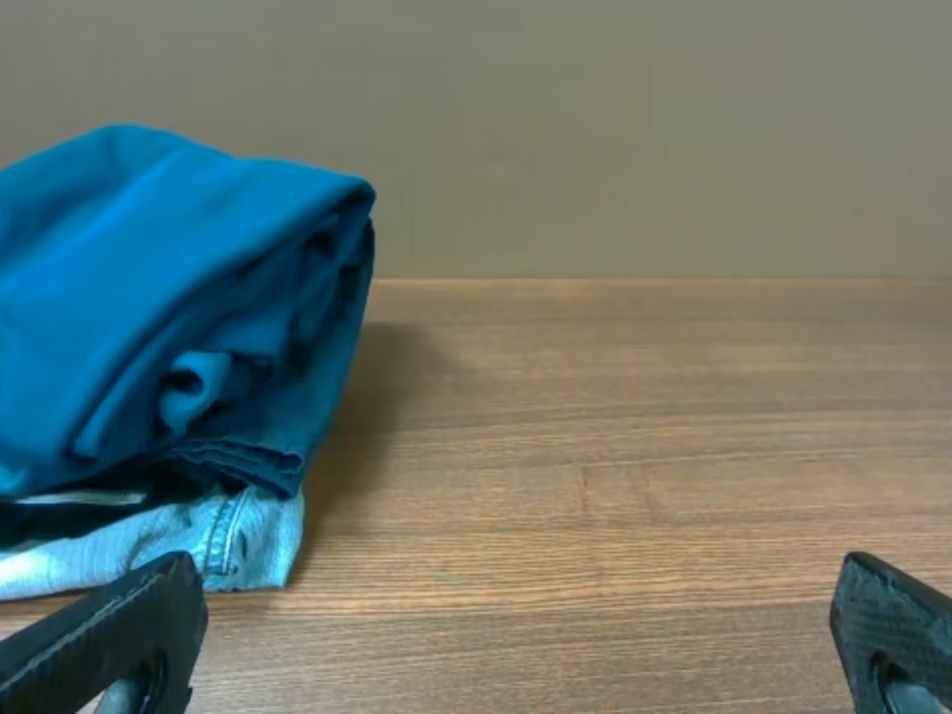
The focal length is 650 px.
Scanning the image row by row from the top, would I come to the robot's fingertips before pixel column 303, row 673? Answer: Yes.
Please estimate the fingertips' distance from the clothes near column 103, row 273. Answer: Around 11.7 in.
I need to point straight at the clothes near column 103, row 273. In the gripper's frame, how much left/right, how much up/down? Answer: Left: 7.8 in and down: 1.1 in.
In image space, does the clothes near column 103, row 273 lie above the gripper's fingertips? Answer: Yes.
